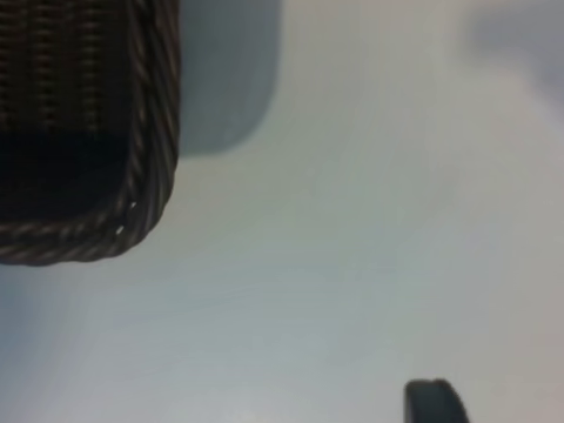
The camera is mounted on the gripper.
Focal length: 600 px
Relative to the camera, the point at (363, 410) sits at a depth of 28.8 centimeters.
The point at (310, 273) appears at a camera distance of 29.4 centimeters.
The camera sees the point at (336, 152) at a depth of 29.6 centimeters.
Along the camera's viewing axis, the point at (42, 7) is 30.3 centimeters out.
